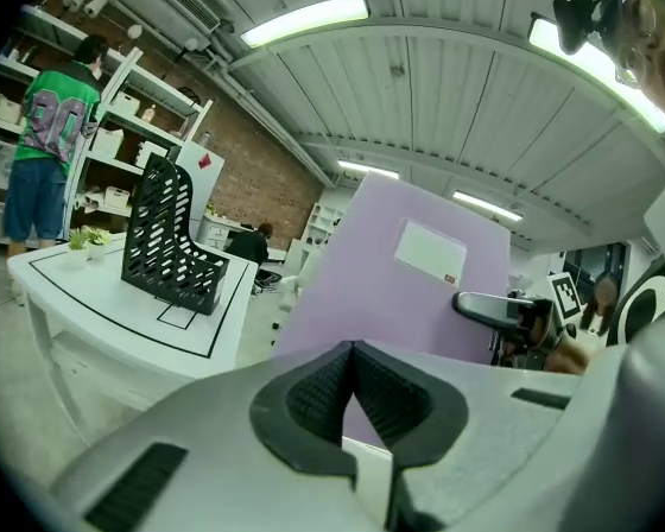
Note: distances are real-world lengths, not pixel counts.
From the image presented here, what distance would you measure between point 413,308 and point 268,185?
4131 mm

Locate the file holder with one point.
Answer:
(168, 241)

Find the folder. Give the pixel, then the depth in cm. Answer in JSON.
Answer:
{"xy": [406, 285], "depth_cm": 19.4}

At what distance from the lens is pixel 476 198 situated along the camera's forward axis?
7.544ft

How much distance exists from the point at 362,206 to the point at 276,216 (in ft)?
14.167

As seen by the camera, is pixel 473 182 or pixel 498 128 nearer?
pixel 498 128

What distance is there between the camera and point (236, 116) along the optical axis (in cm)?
229.7

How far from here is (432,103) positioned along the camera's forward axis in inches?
56.12

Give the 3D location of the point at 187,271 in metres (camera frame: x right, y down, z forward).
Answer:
(-0.353, 0.018, 0.378)

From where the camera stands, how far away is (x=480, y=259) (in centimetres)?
18.9

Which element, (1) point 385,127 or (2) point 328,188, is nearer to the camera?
(1) point 385,127

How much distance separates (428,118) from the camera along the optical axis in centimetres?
168.3

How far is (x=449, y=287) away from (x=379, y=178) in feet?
0.560

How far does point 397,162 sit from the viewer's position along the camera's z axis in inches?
120.90

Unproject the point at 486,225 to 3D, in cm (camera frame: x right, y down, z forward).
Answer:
(21.9, -5.6, 20.0)

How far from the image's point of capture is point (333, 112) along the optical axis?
91.82 inches

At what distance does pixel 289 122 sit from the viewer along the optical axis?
120.29 inches

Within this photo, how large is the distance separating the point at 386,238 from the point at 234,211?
12.145ft

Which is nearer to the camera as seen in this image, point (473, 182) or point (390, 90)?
point (390, 90)
